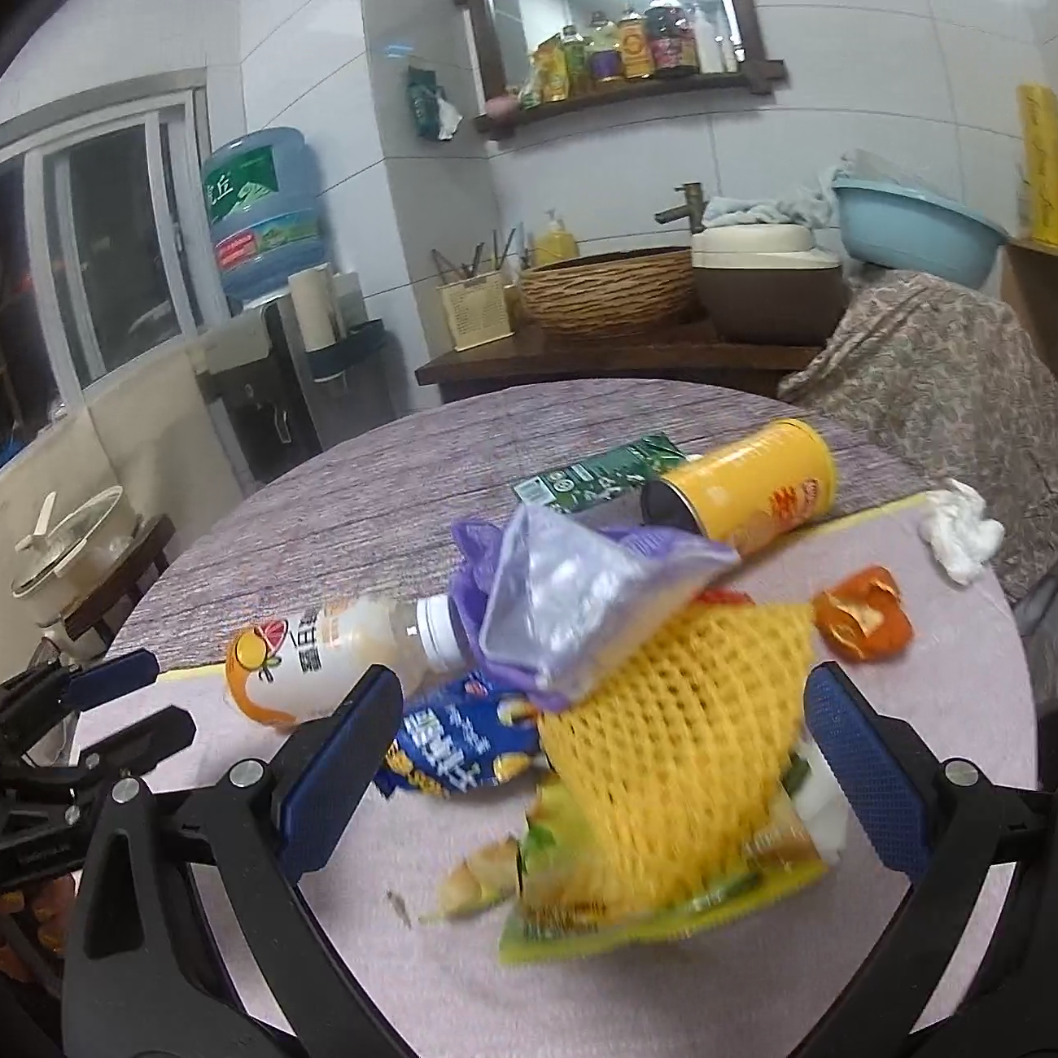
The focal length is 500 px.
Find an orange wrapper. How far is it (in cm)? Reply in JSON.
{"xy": [862, 623], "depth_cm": 22.8}
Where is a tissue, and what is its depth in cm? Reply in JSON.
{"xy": [959, 530], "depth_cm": 25.6}
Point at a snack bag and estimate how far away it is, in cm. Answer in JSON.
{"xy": [601, 904], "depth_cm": 12.6}
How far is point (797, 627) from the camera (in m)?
0.16
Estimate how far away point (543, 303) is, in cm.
84.1
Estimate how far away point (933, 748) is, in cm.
17.7
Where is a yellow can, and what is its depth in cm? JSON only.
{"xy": [756, 489], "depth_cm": 27.3}
